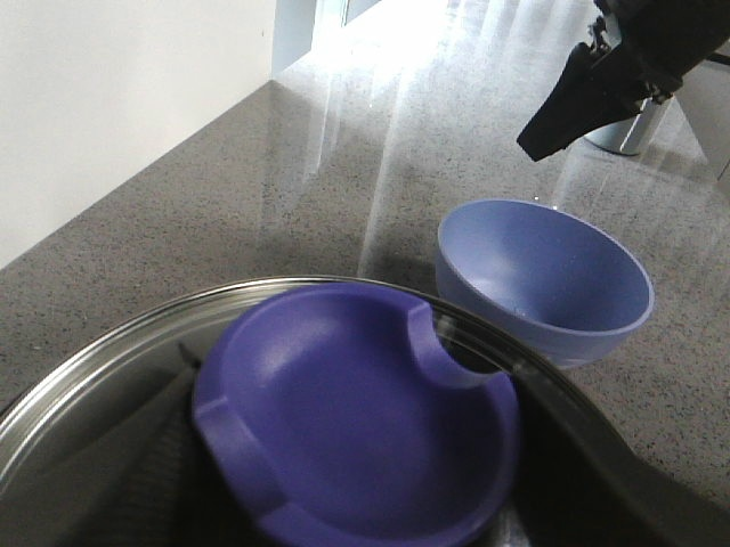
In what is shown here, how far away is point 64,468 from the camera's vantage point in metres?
0.075

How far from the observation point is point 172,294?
38.8 cm

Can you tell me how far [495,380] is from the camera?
107mm

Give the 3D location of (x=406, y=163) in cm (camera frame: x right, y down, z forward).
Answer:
(4.4, -9.5, 61.2)

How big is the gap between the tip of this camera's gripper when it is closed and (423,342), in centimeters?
1.9

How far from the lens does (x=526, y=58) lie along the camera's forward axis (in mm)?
1023

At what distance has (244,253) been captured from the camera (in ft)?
1.439

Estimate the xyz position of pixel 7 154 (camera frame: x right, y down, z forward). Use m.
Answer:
(-0.221, -0.059, 0.349)

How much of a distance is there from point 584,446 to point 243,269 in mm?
362

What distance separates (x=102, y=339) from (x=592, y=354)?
0.922ft

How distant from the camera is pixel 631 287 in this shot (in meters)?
0.383

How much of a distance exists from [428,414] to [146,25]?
43.2 centimetres

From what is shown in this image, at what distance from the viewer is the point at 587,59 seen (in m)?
0.327

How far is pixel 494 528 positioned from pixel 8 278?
37.6cm

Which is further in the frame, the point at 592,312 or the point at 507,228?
the point at 507,228

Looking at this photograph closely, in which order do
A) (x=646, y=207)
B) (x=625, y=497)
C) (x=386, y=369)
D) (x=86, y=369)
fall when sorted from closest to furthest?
(x=625, y=497), (x=386, y=369), (x=86, y=369), (x=646, y=207)

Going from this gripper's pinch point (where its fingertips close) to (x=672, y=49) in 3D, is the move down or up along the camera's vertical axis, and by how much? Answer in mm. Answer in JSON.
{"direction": "up", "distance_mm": 141}

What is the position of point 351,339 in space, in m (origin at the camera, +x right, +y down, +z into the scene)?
(-0.003, 0.019, 0.121)

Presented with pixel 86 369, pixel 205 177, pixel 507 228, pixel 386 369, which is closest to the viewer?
pixel 386 369

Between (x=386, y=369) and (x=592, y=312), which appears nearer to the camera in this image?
(x=386, y=369)

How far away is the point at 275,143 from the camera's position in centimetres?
59.1

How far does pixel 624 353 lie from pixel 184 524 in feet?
1.337

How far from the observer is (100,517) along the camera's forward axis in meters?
0.064

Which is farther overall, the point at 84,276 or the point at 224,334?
the point at 84,276

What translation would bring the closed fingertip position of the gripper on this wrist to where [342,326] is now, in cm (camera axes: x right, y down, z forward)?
(-0.5, -1.7, 0.5)

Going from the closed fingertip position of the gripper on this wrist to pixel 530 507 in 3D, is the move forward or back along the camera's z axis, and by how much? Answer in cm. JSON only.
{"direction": "back", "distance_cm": 1.9}

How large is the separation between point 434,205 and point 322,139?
0.155 m
